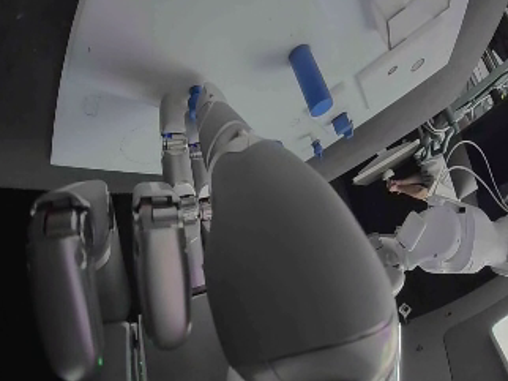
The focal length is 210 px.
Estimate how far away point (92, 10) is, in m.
0.071
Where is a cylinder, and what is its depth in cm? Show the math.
Pixel: (319, 100)
Opposite edges: (298, 48), (324, 112)
Size in the image = √((324 - 298)² + (112 - 48)²) = 69 px
Actual size ≈ 4.0 cm
Distance from the camera = focal length × actual size / size in the image = 210 × 4.0 / 69 = 12.2 cm
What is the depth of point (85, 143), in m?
0.146
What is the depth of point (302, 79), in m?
0.130
